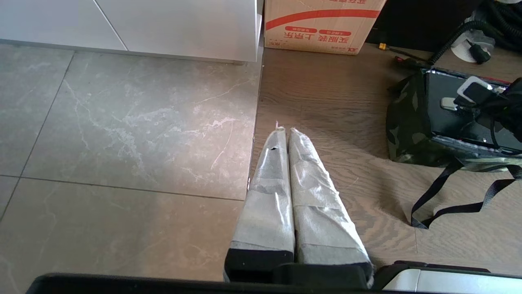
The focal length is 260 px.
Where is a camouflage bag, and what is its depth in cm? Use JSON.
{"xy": [437, 138], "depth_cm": 57.8}
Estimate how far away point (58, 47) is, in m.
0.836
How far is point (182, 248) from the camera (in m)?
0.630
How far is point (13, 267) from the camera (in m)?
0.626
